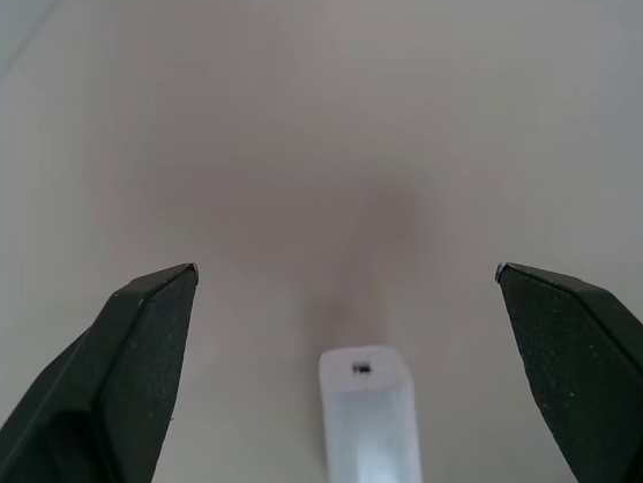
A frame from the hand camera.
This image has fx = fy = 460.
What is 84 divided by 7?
It's 12
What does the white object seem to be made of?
It seems to be made of plastic.
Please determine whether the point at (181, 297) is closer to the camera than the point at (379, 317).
yes
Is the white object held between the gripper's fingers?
No, it is lying on the surface, not gripped.
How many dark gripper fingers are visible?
Two fingers
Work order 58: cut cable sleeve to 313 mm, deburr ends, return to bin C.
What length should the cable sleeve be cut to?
313 mm
